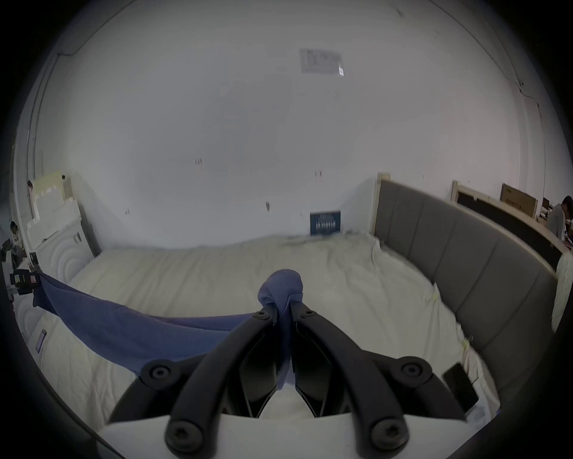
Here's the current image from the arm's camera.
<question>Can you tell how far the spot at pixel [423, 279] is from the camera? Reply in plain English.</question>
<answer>The estimated depth of the spot at pixel [423, 279] from the camera is 42.7 centimetres.</answer>
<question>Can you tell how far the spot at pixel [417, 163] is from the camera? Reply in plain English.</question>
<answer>The estimated depth of the spot at pixel [417, 163] from the camera is 83.6 centimetres.</answer>
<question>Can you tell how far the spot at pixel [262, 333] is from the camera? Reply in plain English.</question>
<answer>The estimated depth of the spot at pixel [262, 333] from the camera is 7.2 centimetres.</answer>
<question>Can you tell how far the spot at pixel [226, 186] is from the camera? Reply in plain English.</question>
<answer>The estimated depth of the spot at pixel [226, 186] from the camera is 81.8 centimetres.</answer>
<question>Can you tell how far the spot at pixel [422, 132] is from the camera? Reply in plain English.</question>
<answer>The estimated depth of the spot at pixel [422, 132] from the camera is 75.1 centimetres.</answer>
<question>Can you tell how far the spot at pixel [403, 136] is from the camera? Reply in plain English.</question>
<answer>The estimated depth of the spot at pixel [403, 136] from the camera is 76.8 centimetres.</answer>
